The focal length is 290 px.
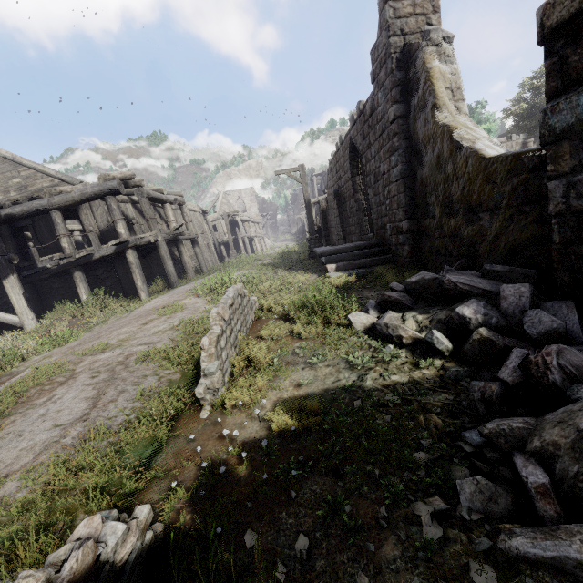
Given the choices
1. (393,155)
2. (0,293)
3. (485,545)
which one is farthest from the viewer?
(0,293)

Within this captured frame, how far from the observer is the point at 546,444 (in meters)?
2.06

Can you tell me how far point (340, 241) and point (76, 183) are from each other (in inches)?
535

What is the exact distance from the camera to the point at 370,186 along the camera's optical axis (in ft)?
36.6

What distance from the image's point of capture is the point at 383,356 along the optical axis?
4.16 m

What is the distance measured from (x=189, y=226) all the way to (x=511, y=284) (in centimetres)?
1759

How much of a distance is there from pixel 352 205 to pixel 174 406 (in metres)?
12.9

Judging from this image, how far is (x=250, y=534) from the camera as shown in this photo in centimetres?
216

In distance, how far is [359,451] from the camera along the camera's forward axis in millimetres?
2598

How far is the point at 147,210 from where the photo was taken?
13.7m

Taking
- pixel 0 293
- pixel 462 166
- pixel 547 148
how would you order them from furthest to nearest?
pixel 0 293 > pixel 462 166 > pixel 547 148

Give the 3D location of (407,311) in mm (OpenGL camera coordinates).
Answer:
(1956, -330, -4910)

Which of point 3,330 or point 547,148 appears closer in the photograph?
point 547,148

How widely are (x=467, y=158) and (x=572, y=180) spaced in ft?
7.97

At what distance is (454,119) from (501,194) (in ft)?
8.19

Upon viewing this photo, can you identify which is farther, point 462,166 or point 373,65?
point 373,65

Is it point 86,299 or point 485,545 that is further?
point 86,299

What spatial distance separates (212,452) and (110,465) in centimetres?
96

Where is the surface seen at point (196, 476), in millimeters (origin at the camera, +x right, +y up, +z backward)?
(-902, -1756, -2762)

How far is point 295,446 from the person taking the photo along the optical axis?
289 centimetres

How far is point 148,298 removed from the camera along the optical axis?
10.8m

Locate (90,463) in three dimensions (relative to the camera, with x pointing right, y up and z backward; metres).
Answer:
(-2.01, -1.72, -2.92)

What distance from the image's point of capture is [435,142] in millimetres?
6285
